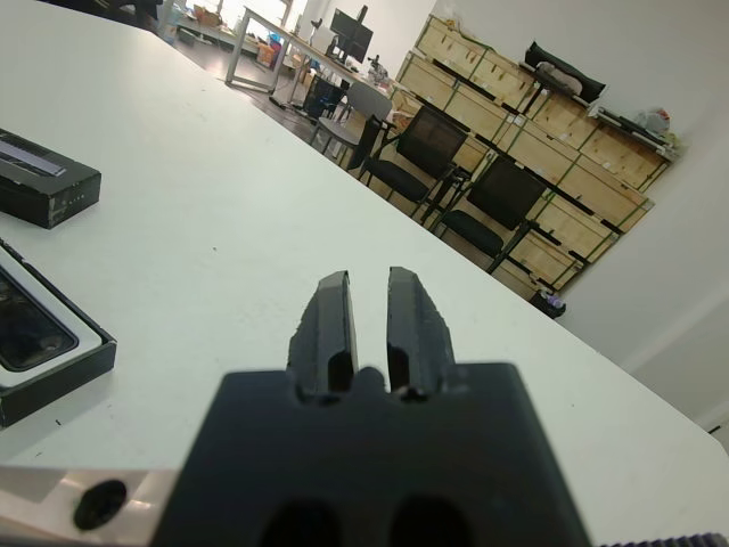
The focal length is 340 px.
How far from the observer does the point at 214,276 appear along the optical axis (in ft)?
0.871

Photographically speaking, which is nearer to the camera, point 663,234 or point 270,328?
point 270,328

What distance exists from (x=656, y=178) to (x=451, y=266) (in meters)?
2.928

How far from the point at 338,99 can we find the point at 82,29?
370.8 centimetres

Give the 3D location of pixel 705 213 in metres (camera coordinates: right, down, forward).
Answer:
(2.225, -0.532, 2.233)

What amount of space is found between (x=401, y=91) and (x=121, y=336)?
346.7 centimetres

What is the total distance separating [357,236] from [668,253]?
281.9 cm

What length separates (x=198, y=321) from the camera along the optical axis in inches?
8.89

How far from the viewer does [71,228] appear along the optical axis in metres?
0.230

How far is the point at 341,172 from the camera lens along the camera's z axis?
0.636m

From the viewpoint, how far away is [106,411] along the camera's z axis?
160 millimetres

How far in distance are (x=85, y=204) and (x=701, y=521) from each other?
66.0cm

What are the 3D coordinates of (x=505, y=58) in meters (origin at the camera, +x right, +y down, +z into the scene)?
(1.067, -1.940, 2.789)

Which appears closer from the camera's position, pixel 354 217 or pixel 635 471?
pixel 635 471

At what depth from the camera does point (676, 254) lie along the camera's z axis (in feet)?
7.615

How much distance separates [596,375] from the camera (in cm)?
50.8

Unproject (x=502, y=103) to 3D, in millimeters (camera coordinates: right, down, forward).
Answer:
(1076, -1612, 2873)

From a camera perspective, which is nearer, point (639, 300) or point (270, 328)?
point (270, 328)

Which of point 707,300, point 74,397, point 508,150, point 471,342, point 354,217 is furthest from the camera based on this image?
point 508,150

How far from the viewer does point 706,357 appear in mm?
2167

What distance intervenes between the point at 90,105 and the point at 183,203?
0.193 meters

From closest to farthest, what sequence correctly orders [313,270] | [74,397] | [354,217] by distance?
1. [74,397]
2. [313,270]
3. [354,217]

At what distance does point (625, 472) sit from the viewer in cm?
35.0
